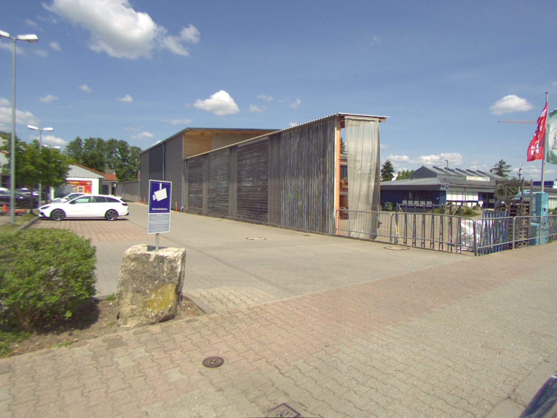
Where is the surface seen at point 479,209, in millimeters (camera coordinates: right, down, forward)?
(27693, 12, 47037)

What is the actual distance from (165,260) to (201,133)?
2760 centimetres

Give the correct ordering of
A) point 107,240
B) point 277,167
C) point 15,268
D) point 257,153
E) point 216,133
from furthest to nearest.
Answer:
point 216,133
point 257,153
point 277,167
point 107,240
point 15,268

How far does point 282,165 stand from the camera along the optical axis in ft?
59.2

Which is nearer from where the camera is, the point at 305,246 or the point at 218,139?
the point at 305,246

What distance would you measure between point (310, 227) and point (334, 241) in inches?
154

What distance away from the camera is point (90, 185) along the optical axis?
2096 inches

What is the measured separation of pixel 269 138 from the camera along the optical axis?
19191mm

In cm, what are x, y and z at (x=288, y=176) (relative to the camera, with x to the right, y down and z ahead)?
(52, -161, 1752)

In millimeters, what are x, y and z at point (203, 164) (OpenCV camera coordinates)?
(-6225, -3539, 28686)

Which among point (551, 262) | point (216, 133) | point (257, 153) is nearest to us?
point (551, 262)

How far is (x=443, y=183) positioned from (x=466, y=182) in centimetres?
590

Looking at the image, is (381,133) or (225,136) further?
(225,136)

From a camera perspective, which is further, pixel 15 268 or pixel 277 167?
pixel 277 167

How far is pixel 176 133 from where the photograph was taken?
110ft

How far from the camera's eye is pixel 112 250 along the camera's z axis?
9092 millimetres

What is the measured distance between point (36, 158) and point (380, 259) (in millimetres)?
19217

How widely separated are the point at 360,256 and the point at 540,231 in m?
9.61

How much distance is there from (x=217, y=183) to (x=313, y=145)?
12036 millimetres

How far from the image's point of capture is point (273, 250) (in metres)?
9.67

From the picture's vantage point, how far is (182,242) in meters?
11.4

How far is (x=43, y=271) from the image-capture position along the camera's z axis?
6564mm

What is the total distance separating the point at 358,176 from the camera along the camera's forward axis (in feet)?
47.3
